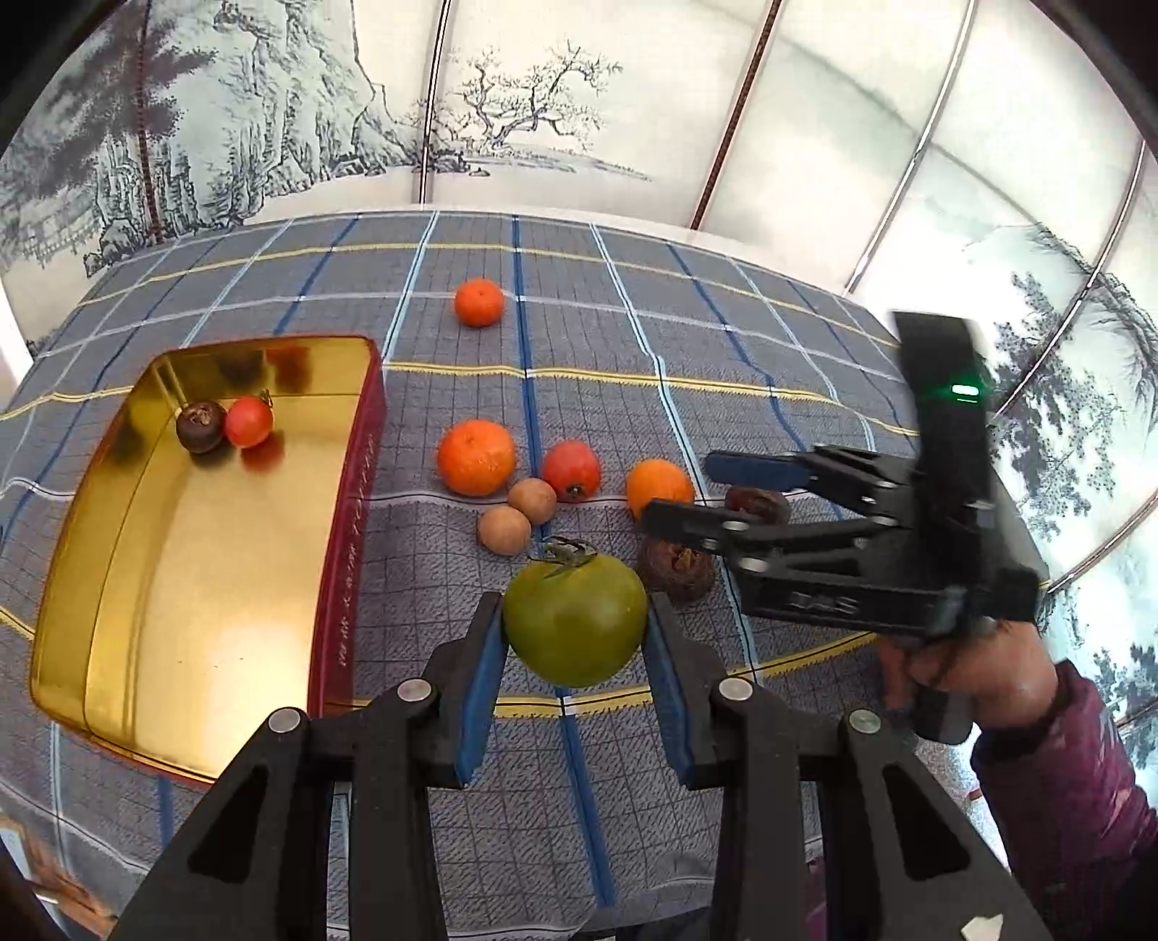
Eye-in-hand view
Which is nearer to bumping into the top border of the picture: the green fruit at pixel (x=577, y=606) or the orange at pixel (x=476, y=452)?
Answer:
the orange
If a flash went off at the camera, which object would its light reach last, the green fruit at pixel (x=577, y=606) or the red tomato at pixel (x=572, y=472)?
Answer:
the red tomato
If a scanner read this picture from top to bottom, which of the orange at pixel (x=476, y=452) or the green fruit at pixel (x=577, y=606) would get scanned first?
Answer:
the orange
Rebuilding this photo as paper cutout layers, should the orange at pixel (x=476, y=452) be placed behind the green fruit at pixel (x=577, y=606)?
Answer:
yes
